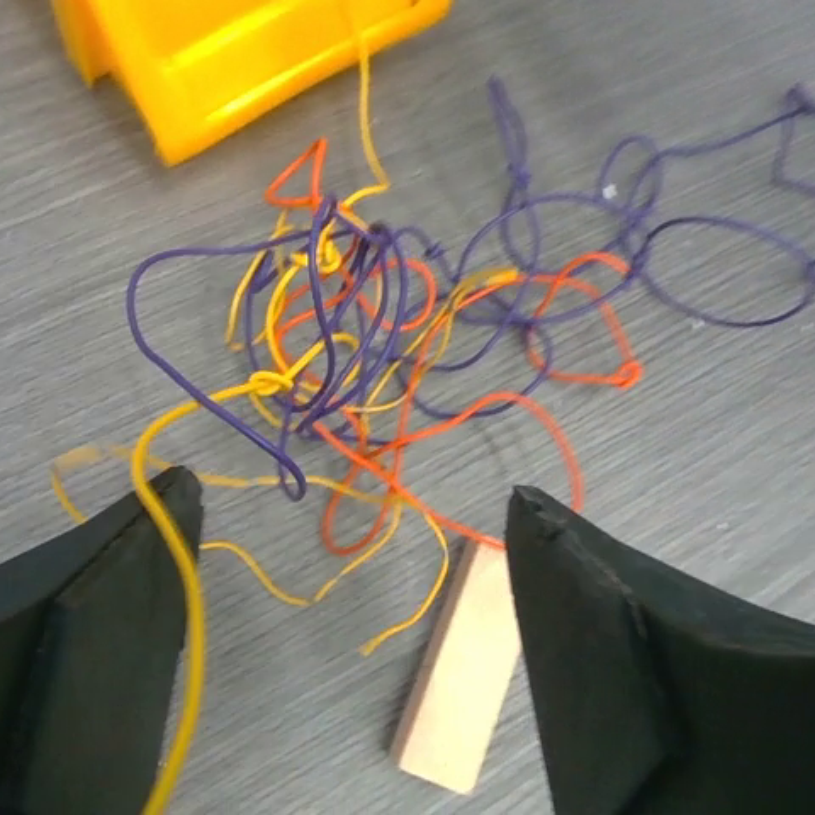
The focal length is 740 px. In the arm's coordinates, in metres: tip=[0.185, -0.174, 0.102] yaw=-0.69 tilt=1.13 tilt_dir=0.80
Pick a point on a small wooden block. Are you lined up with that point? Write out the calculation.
Small wooden block: at (474, 649)
Where the gripper would land, going straight down: (303, 536)
Offset right in the image ≈ 0.053 m
Offset up in the image ≈ -0.034 m
Image right, in the arm's axes = (cos(yaw), sin(yaw)) = (cos(-0.69), sin(-0.69)) = (0.771, -0.637)
Image up, in the arm's axes = (-sin(yaw), cos(yaw)) = (0.637, 0.771)
Move = offset right * image right + offset up * image up = 0.053 * (0.771, -0.637) + (-0.034) * (0.637, 0.771) = (0.019, -0.060) m
Target = tip + move = (0.185, -0.174) + (0.019, -0.060) = (0.204, -0.234) m
Distance to move = sqrt(0.019^2 + (-0.060)^2) = 0.063 m
Lined up (within 0.02 m)? 0.063 >= 0.02, so no
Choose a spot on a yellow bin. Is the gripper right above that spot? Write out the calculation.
Yellow bin: at (209, 60)
Where the gripper would land, going straight down: (303, 536)
Offset right in the image ≈ -0.036 m
Offset up in the image ≈ 0.138 m
Image right, in the arm's axes = (cos(yaw), sin(yaw)) = (cos(-0.69), sin(-0.69)) = (0.771, -0.637)
Image up, in the arm's axes = (-sin(yaw), cos(yaw)) = (0.637, 0.771)
Move = offset right * image right + offset up * image up = -0.036 * (0.771, -0.637) + 0.138 * (0.637, 0.771) = (0.060, 0.129) m
Target = tip + move = (0.185, -0.174) + (0.060, 0.129) = (0.245, -0.045) m
Distance to move = sqrt(0.060^2 + 0.129^2) = 0.142 m
Lined up (within 0.02 m)? 0.142 >= 0.02, so no
